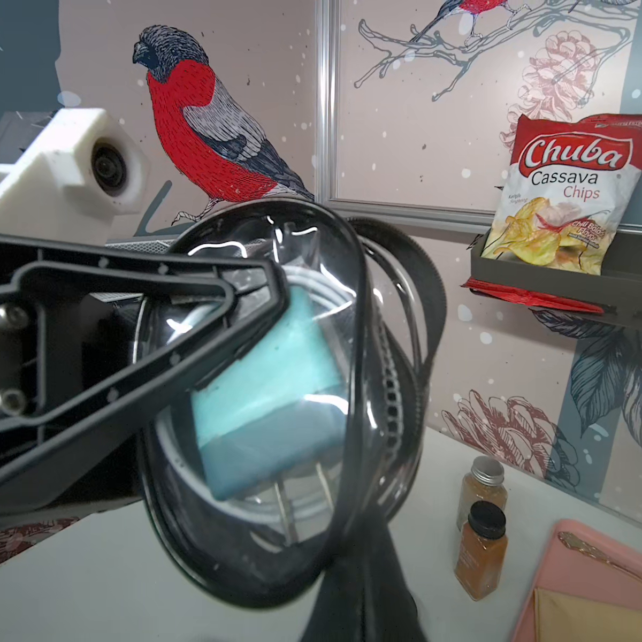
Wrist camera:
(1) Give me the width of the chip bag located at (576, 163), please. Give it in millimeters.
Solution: 160 mm
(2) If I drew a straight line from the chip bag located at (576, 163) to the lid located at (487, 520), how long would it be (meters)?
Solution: 0.444 m
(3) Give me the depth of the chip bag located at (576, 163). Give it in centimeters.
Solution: 48.2 cm
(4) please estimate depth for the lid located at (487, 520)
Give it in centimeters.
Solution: 43.5 cm
